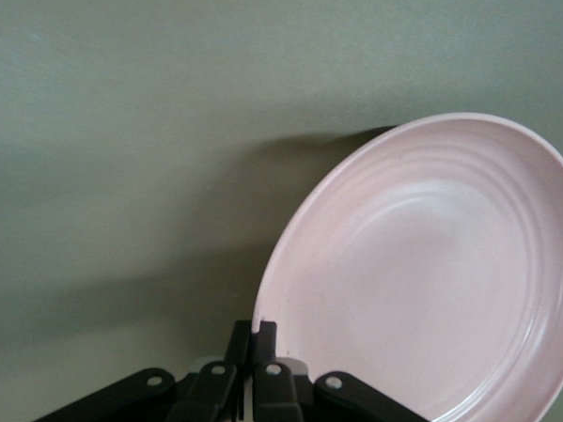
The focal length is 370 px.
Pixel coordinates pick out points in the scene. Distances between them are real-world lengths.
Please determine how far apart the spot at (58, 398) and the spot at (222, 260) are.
Around 14.4 cm
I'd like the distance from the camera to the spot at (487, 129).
Around 17.2 cm
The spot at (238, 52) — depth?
Around 20.6 cm
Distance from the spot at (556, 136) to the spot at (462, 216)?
Around 14.2 cm
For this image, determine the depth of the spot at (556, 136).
Around 27.0 cm
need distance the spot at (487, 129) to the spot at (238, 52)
Around 13.6 cm
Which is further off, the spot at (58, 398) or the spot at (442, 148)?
The spot at (58, 398)
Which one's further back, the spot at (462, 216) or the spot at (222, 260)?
The spot at (222, 260)
